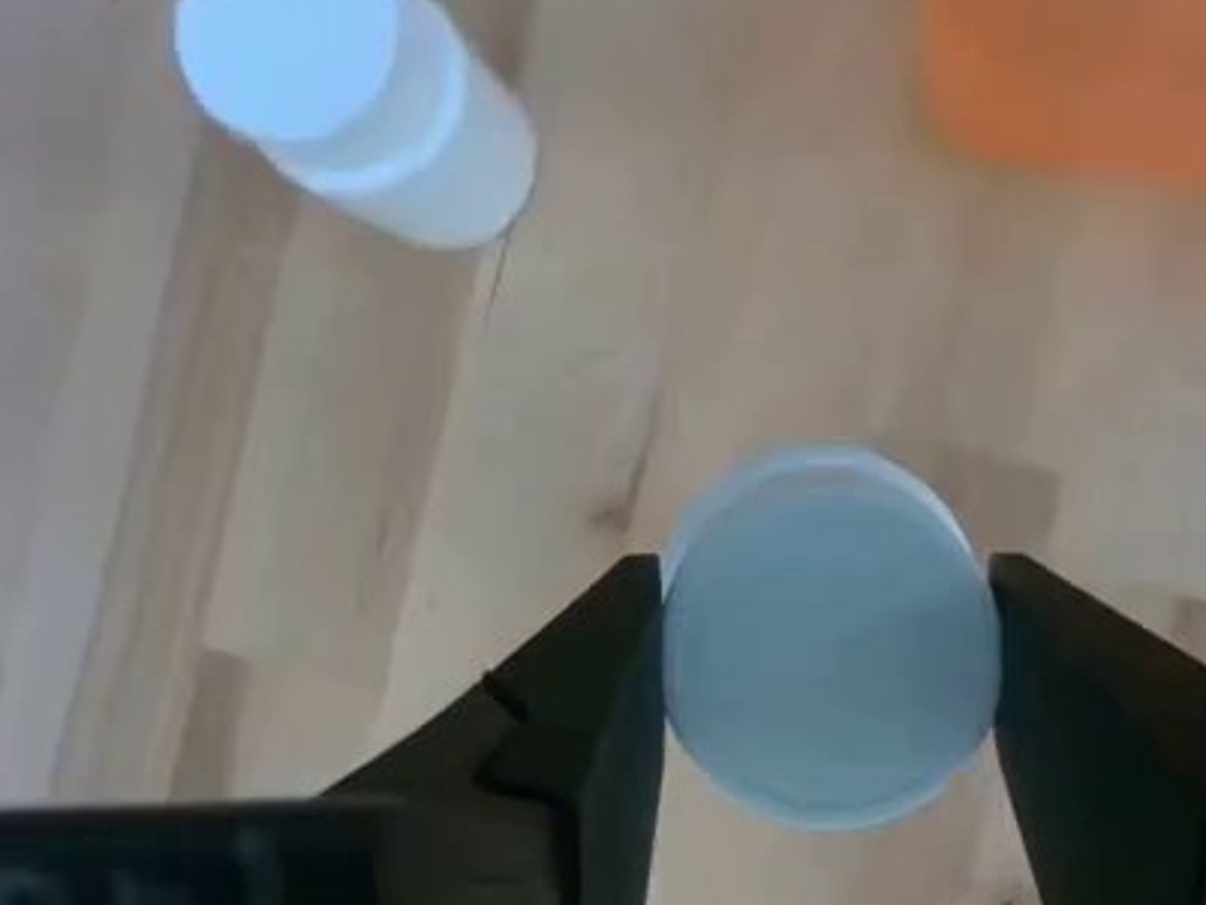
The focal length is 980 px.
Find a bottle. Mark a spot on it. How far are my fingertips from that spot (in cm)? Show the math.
Where the fingertips would meet: at (847, 614), depth ≈ 10.9 cm
Bottle: at (332, 70), depth ≈ 14.8 cm
Forward = object depth - fingertip depth = 14.8 - 10.9 = 3.9 cm
Right of the fingertips ≈ -7.4 cm
Down from the fingertips ≈ -7.5 cm
Total distance = √(forward² + right² + down²) = √(3.9² + (-7.4)² + (-7.5)²) = 11.2 cm
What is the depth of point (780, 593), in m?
0.096
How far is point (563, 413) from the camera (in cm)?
21.6
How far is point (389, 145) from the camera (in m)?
0.159
